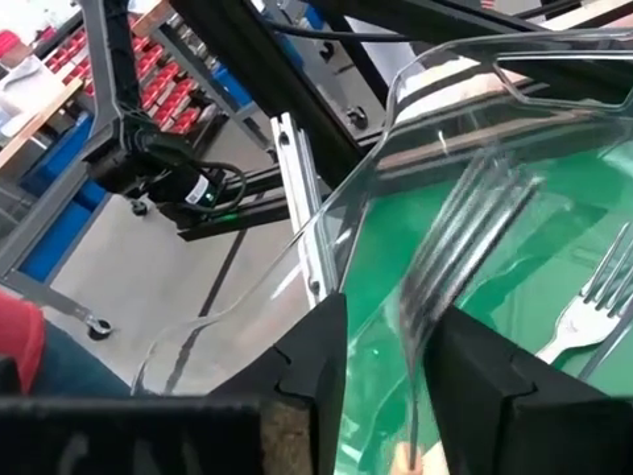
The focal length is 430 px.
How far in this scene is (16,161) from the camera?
7.693 feet

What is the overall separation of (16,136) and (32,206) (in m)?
0.37

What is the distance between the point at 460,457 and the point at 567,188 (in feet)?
0.76

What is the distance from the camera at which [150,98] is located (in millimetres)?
3062

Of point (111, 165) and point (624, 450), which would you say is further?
point (111, 165)

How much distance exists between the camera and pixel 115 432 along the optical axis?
0.116 feet

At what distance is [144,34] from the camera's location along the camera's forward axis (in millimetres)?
1897

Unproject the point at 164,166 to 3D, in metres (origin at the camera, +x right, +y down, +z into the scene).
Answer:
(-0.169, -0.079, 0.484)

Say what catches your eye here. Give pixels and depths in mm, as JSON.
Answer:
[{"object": "tan-handled fork", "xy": [600, 297], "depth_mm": 205}]

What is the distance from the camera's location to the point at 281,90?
315mm

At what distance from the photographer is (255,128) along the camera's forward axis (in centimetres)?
230.8

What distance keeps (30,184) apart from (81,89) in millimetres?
618

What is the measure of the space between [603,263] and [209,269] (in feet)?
6.77

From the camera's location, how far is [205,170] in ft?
1.77

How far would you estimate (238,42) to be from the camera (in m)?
0.29

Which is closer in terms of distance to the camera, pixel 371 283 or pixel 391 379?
pixel 391 379

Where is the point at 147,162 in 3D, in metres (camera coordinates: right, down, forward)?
(-0.184, -0.081, 0.473)

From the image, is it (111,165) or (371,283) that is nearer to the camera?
(371,283)
